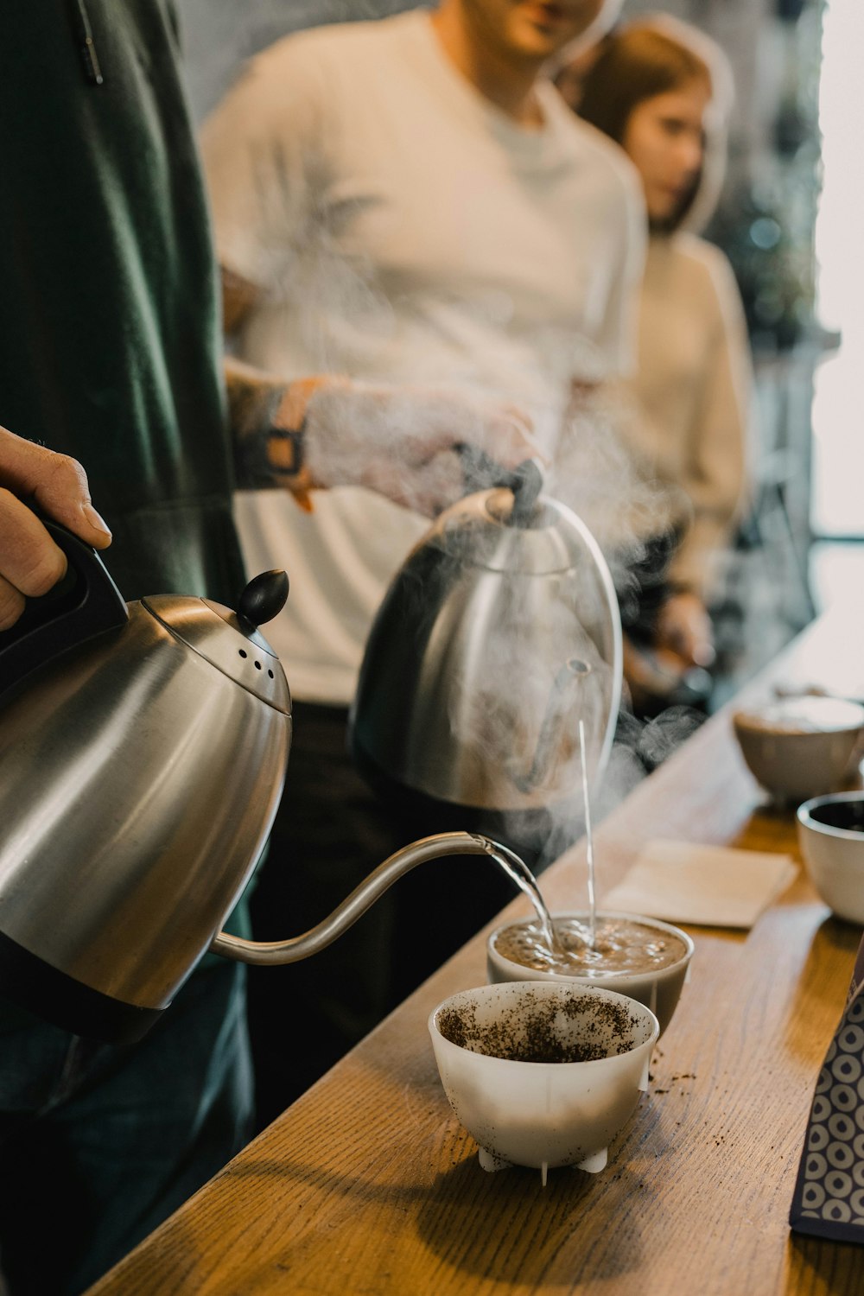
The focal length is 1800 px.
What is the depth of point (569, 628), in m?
1.022
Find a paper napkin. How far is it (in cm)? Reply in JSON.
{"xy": [701, 883], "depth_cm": 111.7}
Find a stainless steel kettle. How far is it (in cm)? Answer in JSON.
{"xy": [493, 657], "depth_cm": 101.2}
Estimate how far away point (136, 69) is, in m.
1.078
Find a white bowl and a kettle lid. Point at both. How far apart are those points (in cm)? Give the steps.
White bowl: at (543, 1088), depth ≈ 78.1 cm
Kettle lid: at (232, 634), depth ≈ 80.4 cm
Offset in the image plane ≈ 24.0 cm
Depth offset = 80.4 − 78.1 = 2.3 cm
Straight-line distance = √(offset in the image plane² + depth offset²) = √(24.0² + 2.3²) = 24.1 cm
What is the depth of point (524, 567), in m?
1.006
